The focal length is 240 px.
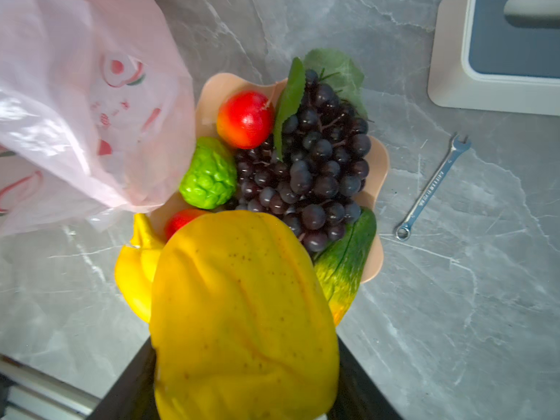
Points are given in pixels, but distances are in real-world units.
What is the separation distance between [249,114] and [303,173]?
0.070 m

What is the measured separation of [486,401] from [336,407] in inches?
12.86

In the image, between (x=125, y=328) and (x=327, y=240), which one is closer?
(x=327, y=240)

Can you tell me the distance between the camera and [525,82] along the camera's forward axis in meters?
0.240

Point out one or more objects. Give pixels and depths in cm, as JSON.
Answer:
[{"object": "white-and-grey slotted box", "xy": [513, 47], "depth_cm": 23.9}, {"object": "small wrench", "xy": [432, 187], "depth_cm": 29.8}, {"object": "ridged yellow fruit", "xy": [241, 311], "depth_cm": 7.0}, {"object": "peach bowl", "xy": [223, 85], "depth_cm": 24.2}]

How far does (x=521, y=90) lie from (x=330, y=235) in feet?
0.724

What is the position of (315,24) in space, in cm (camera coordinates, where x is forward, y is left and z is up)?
(30.4, -4.2, 21.6)

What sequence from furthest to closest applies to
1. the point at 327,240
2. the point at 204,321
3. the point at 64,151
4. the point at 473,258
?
the point at 473,258, the point at 327,240, the point at 64,151, the point at 204,321

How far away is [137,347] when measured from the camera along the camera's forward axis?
1.038ft

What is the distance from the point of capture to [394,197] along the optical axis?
302mm

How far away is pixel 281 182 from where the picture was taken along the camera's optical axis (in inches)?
9.13

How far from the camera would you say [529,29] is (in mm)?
238

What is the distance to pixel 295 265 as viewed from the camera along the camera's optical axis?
0.085 metres

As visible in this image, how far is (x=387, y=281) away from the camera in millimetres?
303

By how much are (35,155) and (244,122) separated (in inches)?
5.72

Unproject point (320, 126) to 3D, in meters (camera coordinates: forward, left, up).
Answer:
(0.231, -0.036, 0.073)

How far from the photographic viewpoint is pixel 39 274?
323mm

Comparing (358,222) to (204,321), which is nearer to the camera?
(204,321)
